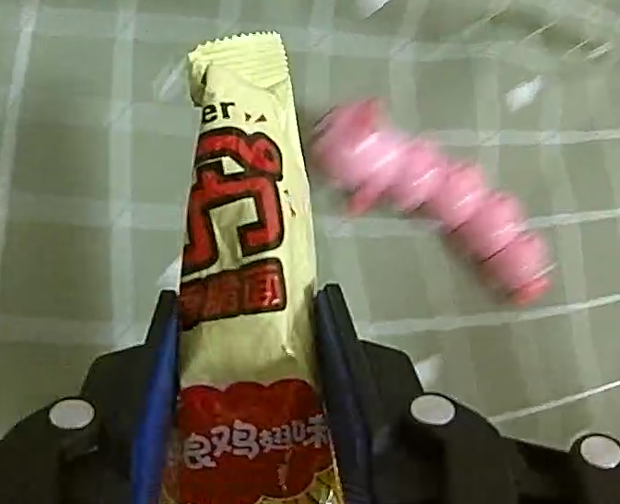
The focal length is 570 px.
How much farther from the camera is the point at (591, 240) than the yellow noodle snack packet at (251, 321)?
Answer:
20.2 centimetres
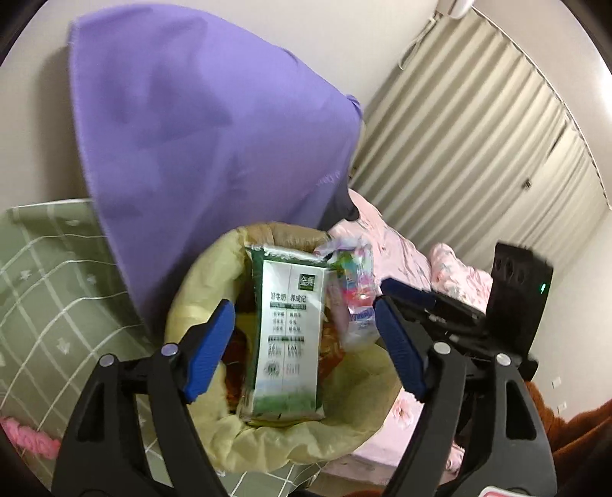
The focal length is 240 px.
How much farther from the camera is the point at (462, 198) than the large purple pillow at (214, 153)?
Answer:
145.6 centimetres
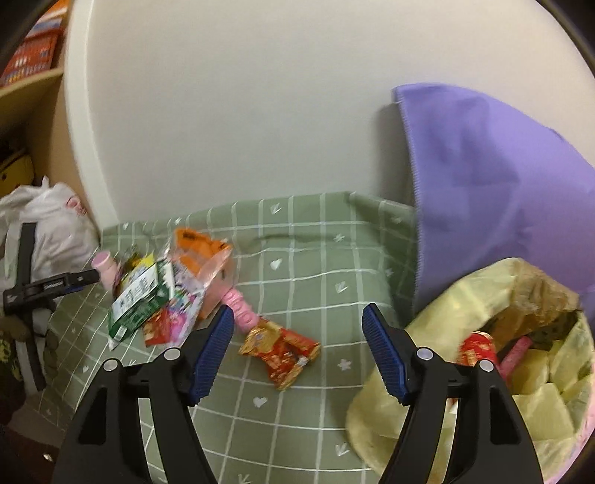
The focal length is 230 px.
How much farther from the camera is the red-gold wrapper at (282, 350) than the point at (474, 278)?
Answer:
8.7 centimetres
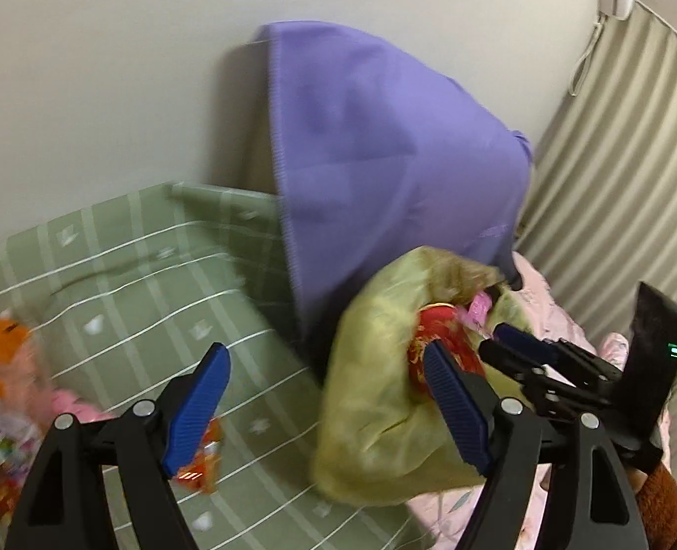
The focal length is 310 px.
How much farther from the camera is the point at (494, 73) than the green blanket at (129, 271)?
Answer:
28.6 centimetres
